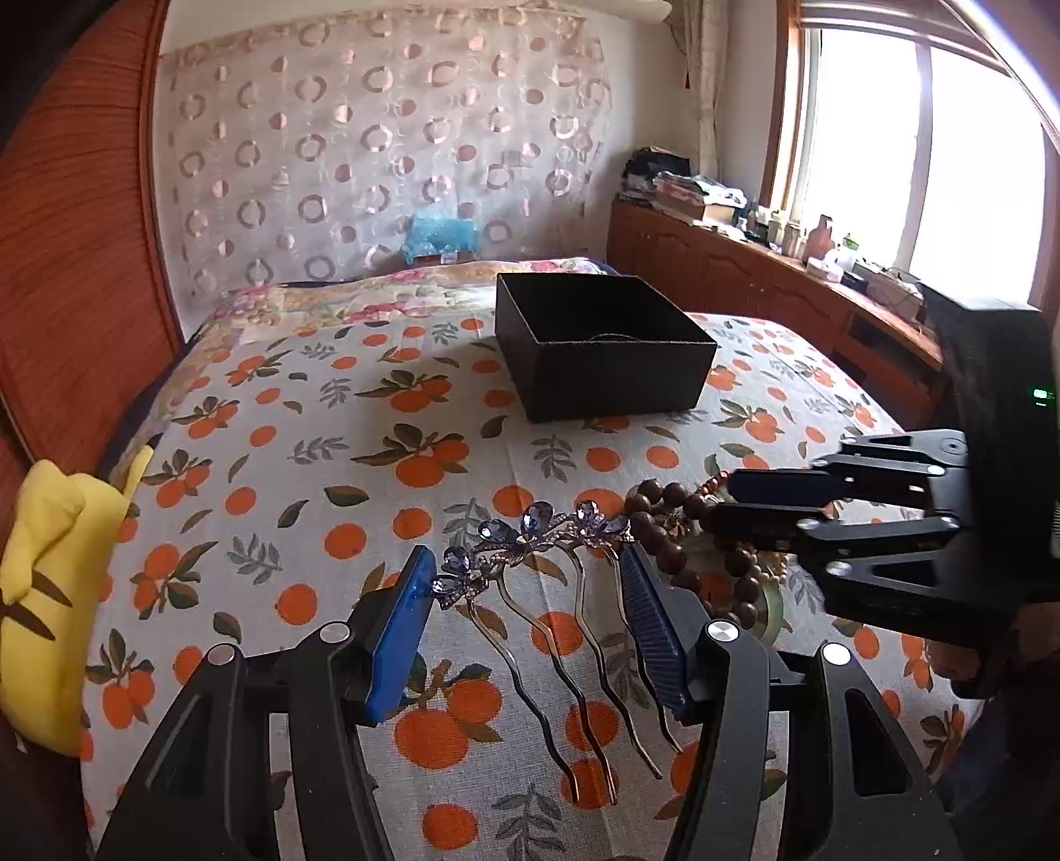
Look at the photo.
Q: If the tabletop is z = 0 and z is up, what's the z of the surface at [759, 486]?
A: Its height is 1.5 in.
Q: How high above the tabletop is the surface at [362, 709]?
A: Its height is 3.2 in.
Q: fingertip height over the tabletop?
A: The drop is 1.8 in.
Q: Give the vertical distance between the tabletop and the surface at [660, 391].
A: Its height is 0.8 in.
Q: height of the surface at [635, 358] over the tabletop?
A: Its height is 1.8 in.
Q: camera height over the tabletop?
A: The camera is at 6.3 in.
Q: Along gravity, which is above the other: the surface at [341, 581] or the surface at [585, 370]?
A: It's the surface at [585, 370].
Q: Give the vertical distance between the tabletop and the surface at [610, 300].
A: It's 1.4 in up.
